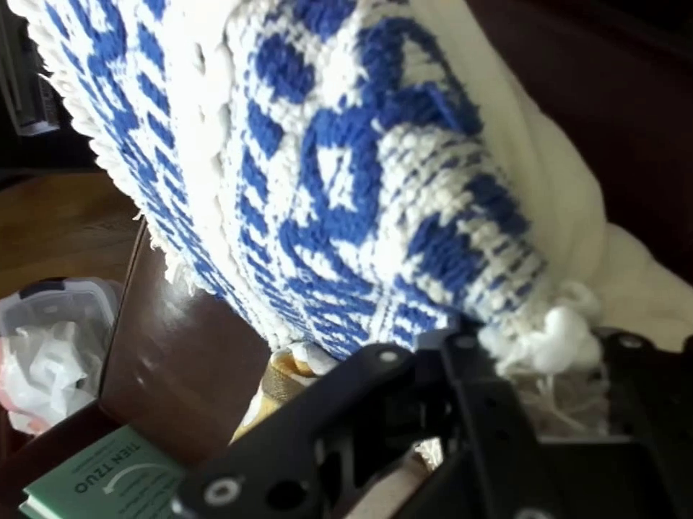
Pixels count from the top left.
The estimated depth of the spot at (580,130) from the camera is thirty-one centimetres.
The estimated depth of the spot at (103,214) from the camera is one hundred thirty-nine centimetres.
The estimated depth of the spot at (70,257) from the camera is one hundred forty-seven centimetres.
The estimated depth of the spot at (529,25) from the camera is thirty-two centimetres.
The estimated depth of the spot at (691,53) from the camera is twenty-eight centimetres.
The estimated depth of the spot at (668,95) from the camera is twenty-nine centimetres.
